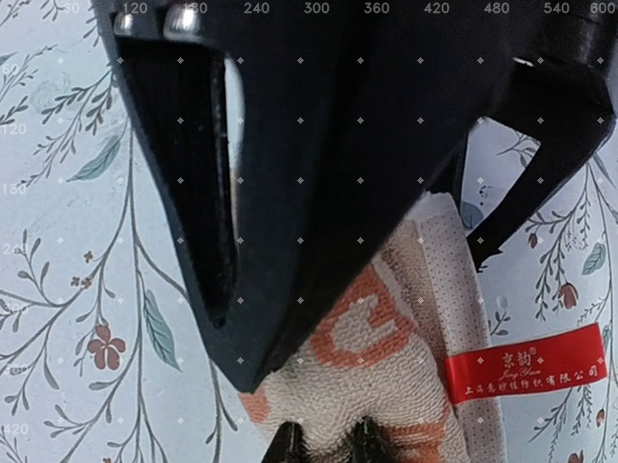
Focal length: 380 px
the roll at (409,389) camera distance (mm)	83
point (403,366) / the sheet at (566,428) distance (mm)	111
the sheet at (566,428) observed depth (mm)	123
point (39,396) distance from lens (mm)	109
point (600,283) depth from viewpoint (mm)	142
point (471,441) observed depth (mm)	97
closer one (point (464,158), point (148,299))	point (148,299)
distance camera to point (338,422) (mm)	80
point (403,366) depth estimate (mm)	83
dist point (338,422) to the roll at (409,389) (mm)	19
